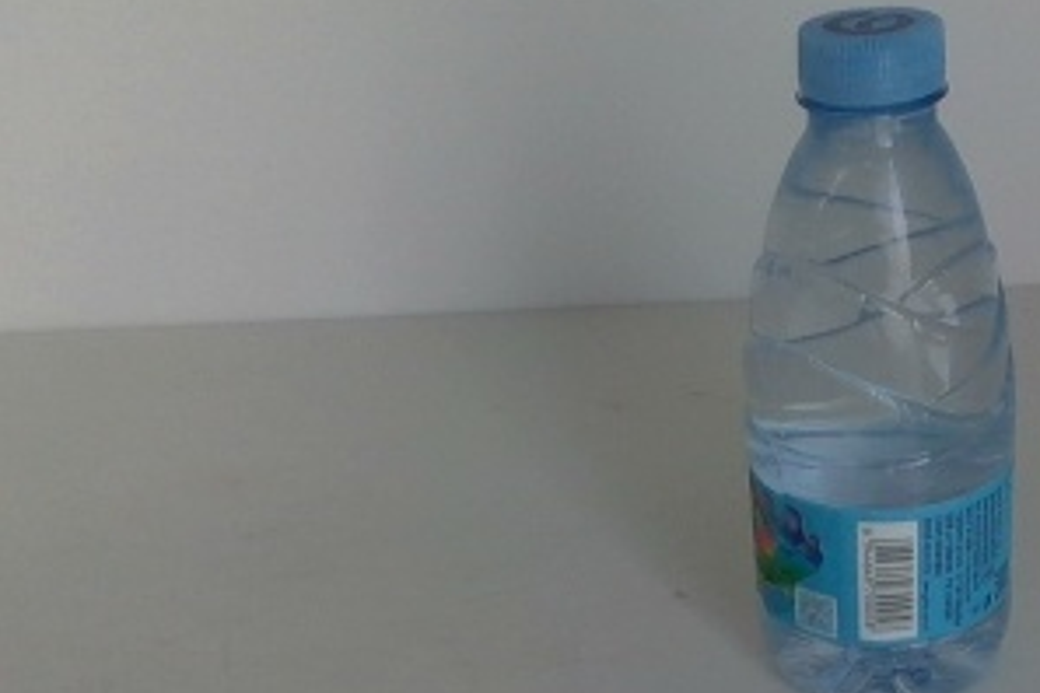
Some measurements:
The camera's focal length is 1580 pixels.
Which has the shorter real-world length, the blue cap at 870,54 or the bottle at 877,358? Answer: blue cap
can you tell me if the bottle is down or up from the blue cap at 870,54 in the picture? Answer: down
